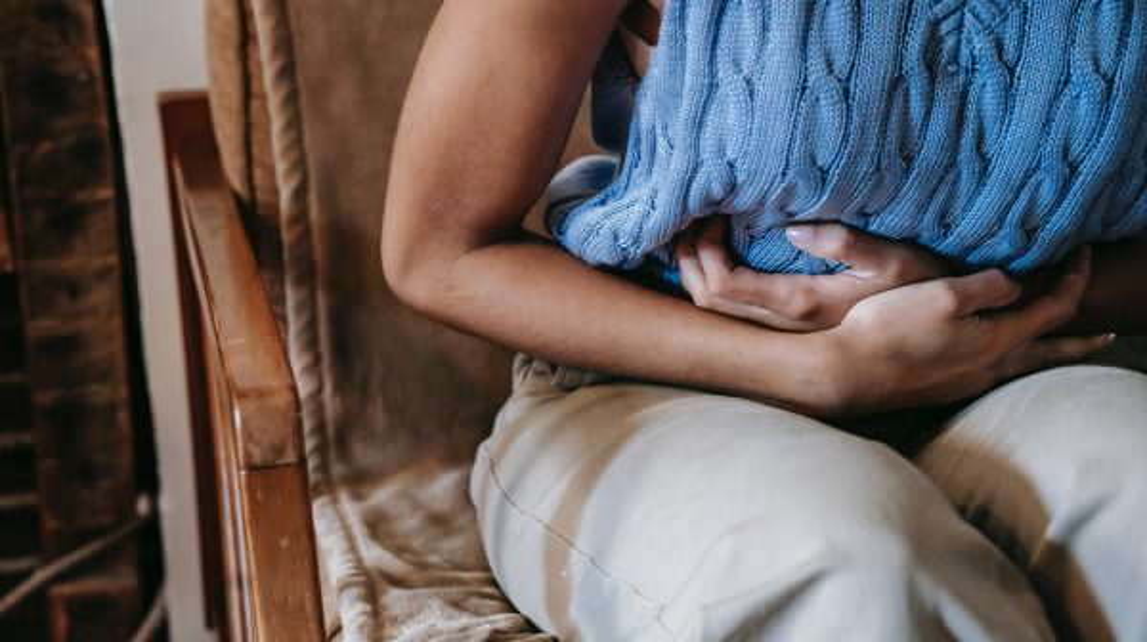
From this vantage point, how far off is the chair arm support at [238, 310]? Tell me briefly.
The camera is separated from the chair arm support at [238, 310] by 120.5 centimeters.
